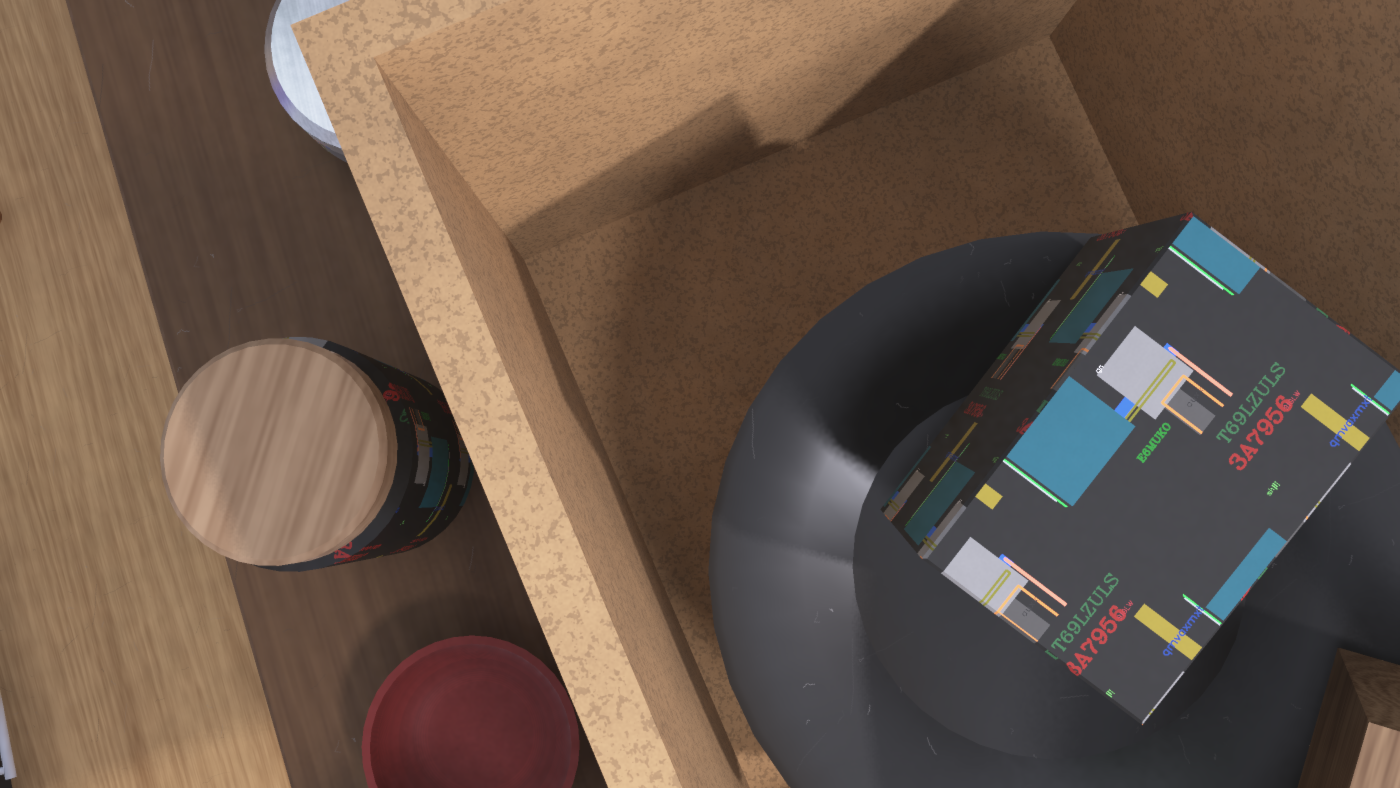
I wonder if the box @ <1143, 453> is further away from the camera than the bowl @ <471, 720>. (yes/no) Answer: No
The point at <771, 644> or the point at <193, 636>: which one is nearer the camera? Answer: The point at <771, 644>
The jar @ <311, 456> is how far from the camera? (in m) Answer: 0.338 metres
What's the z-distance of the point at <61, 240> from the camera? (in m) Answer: 1.385 metres
